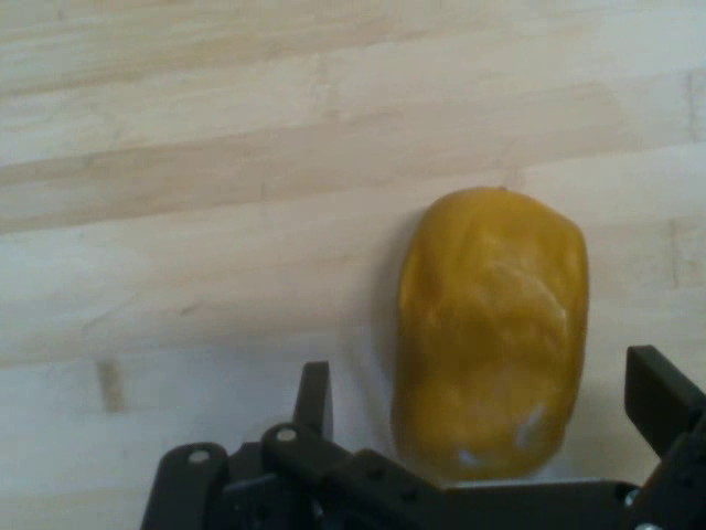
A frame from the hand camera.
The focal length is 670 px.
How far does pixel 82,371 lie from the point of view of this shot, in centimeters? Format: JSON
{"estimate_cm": 24.3}
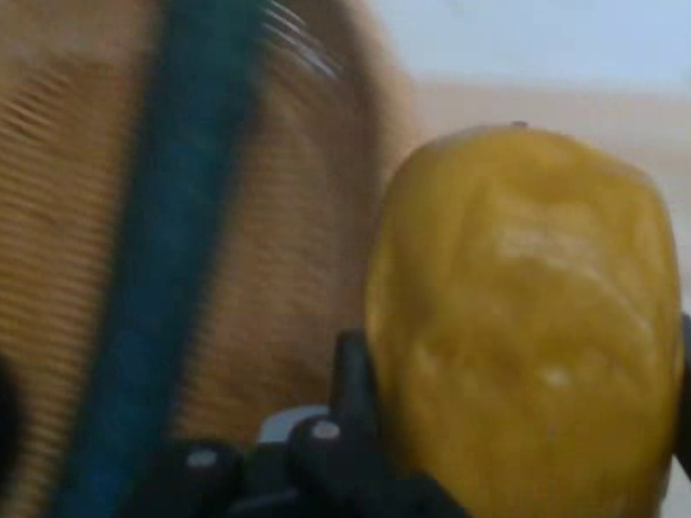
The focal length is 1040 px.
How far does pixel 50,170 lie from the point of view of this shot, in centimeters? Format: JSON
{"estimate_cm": 41.1}
